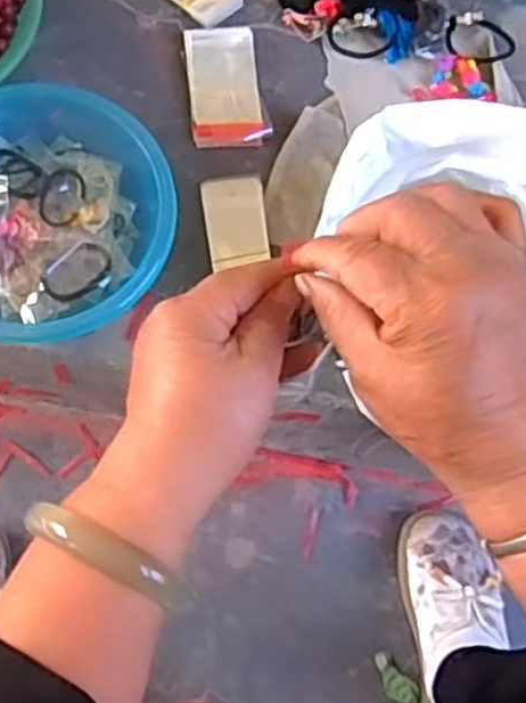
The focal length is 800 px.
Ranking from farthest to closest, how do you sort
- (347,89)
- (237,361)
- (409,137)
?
1. (347,89)
2. (409,137)
3. (237,361)

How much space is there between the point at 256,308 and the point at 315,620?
0.56 metres

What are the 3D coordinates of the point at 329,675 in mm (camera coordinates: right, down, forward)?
(61, 315, 804)

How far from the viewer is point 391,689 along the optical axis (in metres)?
0.80

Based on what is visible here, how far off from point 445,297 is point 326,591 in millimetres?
592

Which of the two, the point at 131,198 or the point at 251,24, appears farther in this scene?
the point at 251,24

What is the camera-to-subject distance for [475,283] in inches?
11.80

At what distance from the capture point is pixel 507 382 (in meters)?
0.31

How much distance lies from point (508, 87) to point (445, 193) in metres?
0.55

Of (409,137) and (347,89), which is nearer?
(409,137)

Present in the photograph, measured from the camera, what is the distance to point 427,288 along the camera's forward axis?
0.981 ft

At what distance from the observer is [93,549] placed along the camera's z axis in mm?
295

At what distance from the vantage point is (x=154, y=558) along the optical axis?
0.30m

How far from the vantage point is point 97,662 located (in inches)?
11.23

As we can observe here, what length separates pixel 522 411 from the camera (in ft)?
1.03

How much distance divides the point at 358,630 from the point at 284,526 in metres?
0.12

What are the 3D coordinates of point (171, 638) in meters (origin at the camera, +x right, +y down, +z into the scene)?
(-0.092, 0.279, 0.780)

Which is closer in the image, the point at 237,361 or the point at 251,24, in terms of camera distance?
the point at 237,361

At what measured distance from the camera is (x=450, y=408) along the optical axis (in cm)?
30.5

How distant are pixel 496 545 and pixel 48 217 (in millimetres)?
464

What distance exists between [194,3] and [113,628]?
2.180ft

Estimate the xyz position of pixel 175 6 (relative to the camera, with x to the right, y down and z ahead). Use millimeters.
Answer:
(-89, -346, 783)

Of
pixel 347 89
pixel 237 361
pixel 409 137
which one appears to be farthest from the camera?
pixel 347 89
